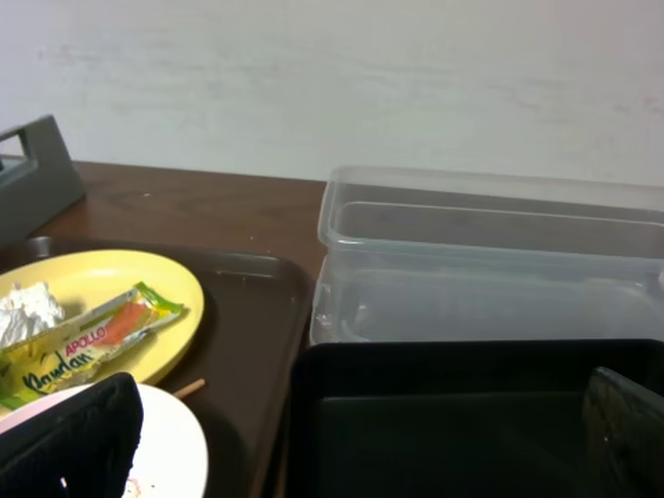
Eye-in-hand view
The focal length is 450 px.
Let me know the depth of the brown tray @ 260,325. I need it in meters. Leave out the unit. 0.359
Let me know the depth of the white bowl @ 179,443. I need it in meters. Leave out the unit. 0.229
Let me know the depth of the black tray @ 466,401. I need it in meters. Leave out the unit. 0.302
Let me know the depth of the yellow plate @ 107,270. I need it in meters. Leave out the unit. 0.398
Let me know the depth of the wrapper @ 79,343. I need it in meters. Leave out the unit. 0.312
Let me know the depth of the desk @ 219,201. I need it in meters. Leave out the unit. 0.555
